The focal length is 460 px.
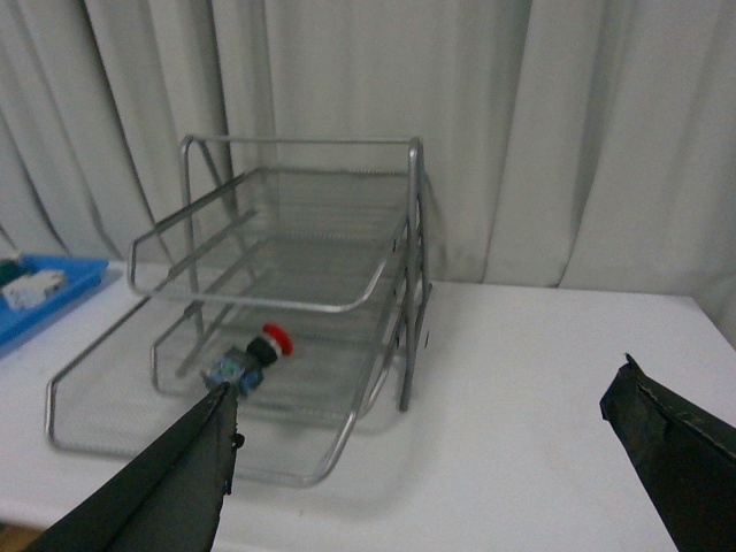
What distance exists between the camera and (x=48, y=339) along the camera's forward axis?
637 mm

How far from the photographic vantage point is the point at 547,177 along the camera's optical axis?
2.008 ft

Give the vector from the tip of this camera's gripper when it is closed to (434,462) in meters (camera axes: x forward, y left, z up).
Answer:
(0.337, -0.055, -0.151)

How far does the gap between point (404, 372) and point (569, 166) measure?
1.133 feet

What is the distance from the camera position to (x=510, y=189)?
629mm

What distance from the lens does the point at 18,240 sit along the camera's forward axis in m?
0.862

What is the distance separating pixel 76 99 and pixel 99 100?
1.18 inches

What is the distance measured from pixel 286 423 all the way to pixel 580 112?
0.508m

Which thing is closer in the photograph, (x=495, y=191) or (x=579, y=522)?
(x=579, y=522)

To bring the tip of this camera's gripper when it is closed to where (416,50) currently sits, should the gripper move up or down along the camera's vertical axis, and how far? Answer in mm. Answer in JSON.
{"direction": "up", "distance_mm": 311}

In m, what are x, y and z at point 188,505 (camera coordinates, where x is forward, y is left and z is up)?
(0.081, 0.032, -0.040)

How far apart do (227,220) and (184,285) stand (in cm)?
15.1

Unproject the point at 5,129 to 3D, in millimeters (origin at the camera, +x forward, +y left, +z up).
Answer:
(743, 596, 250)

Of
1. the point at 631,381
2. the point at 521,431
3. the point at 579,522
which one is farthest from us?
the point at 521,431

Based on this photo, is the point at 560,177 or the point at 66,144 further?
the point at 66,144

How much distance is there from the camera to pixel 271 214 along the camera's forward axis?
2.340 feet

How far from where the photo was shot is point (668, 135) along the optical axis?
0.555m

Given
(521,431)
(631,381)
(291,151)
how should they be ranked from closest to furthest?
(631,381) → (521,431) → (291,151)

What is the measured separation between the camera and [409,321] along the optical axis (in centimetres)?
51.8

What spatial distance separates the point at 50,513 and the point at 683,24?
803 mm

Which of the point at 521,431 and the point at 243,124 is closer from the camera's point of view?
the point at 521,431

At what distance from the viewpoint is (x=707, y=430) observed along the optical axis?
0.249 feet

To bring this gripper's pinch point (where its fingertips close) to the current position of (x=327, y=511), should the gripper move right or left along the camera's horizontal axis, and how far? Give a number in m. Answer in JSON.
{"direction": "left", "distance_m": 0.044}

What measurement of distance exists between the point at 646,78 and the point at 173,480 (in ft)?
2.084

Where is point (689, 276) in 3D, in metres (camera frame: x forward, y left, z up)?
(0.650, -0.460, 0.007)

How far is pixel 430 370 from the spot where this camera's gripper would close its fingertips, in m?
0.463

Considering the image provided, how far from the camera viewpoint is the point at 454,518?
1.273 ft
